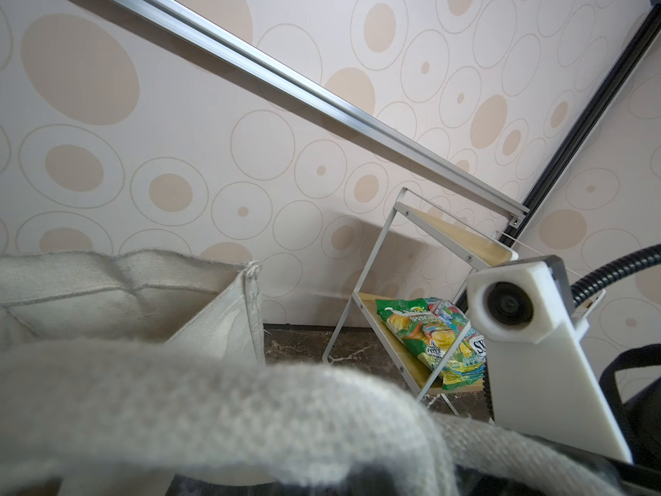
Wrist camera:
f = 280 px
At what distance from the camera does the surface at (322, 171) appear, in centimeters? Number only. 51.7
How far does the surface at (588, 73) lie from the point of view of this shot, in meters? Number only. 0.667
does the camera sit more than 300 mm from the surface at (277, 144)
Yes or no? Yes.
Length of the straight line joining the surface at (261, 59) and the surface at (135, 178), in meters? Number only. 0.238
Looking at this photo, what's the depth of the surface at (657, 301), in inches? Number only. 23.4
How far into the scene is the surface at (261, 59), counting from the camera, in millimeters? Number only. 365
